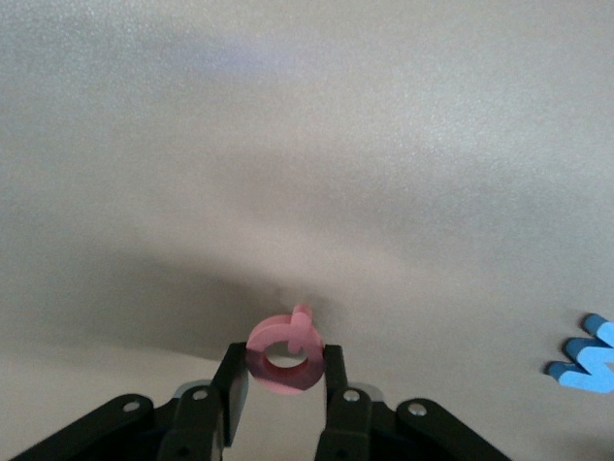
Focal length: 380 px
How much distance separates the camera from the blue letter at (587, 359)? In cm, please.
17.8 centimetres.
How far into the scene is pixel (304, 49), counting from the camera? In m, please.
0.134 metres.
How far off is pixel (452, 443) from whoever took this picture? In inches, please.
3.7 inches.
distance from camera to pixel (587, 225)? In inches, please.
6.4 inches.
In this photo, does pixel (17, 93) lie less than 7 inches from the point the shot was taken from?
Yes.
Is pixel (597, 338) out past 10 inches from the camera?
No.
